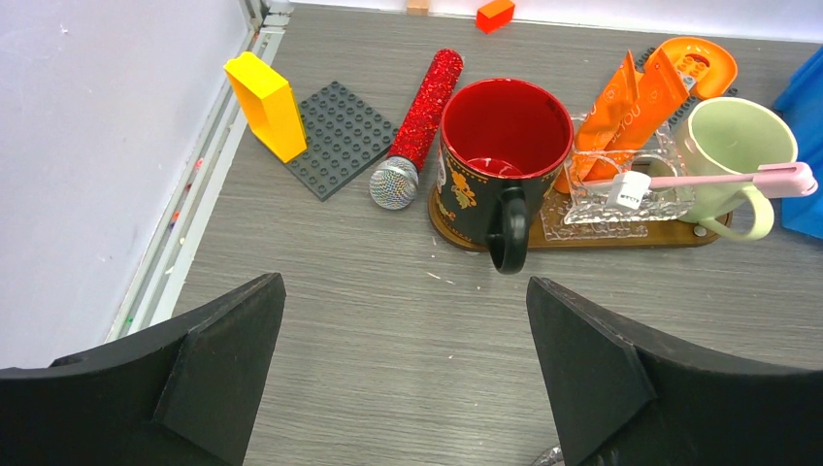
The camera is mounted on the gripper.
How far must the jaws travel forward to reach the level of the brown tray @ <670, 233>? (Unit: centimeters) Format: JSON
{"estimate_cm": 18.0}

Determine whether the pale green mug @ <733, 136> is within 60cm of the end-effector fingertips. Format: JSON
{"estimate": true}

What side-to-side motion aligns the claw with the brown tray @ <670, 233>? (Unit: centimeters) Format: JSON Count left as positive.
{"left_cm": -25.7}

